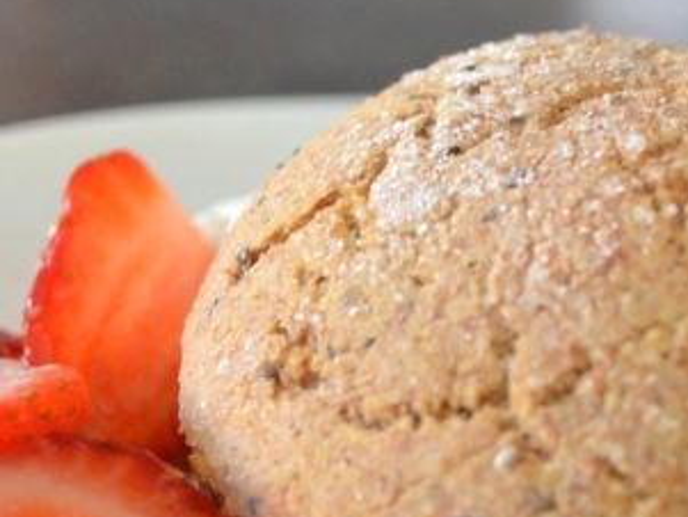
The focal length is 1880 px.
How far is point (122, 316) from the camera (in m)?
0.187
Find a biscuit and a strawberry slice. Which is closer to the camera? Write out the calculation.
Biscuit: at (565, 341), depth ~ 14.8 cm
Strawberry slice: at (120, 298), depth ~ 18.8 cm
Depths: 14.8 < 18.8
Closer: biscuit
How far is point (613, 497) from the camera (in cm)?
14.4
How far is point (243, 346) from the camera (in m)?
0.162
